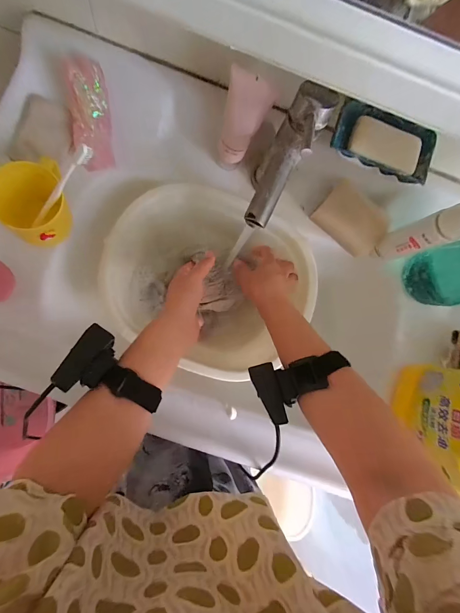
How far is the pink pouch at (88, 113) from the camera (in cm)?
42.2
